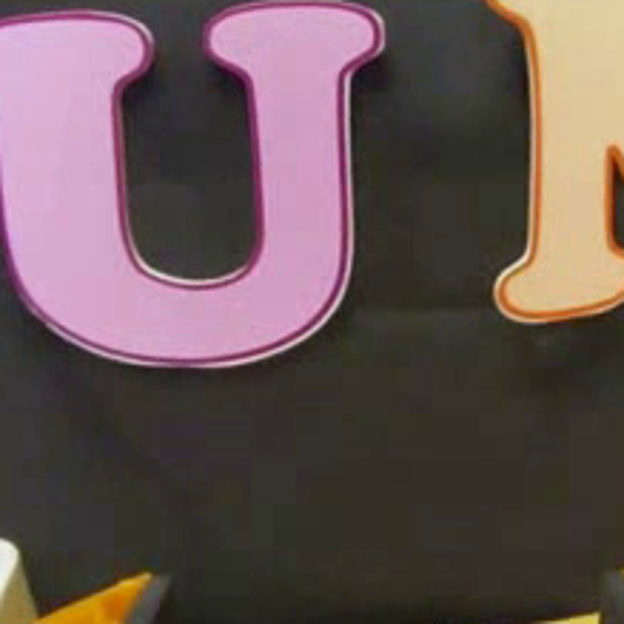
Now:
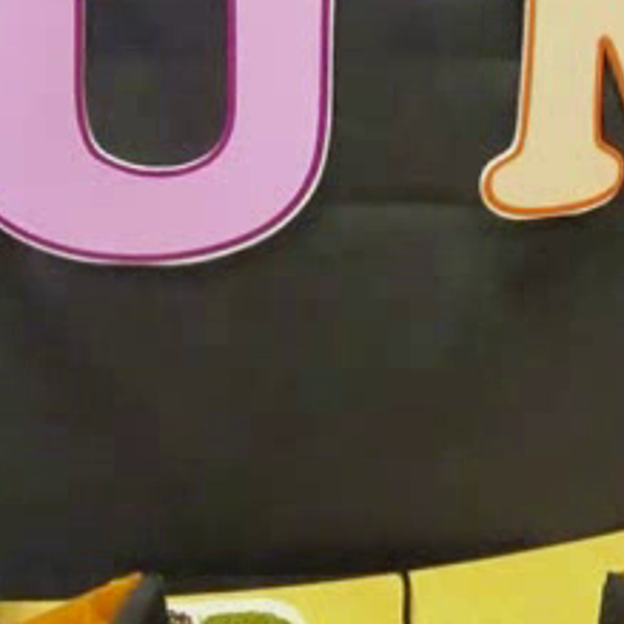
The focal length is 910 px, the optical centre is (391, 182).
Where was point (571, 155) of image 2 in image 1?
[583, 260]
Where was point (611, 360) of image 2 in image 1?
out of view
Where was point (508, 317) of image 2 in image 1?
[534, 407]
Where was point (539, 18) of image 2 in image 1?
[546, 133]
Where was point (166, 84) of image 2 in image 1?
[199, 205]
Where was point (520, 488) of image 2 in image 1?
[554, 563]
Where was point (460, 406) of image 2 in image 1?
[491, 488]
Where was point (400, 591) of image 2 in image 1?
out of view
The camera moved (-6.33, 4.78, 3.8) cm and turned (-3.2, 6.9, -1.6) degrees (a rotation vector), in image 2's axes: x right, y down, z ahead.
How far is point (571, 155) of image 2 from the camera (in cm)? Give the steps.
Match in image 1: (583, 260)
Lens distortion: too large to triangulate
Estimated depth ≈ 62.1 cm
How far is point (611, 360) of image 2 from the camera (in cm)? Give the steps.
Match in image 1: out of view, so can't triangulate
Estimated depth ≈ 68.4 cm
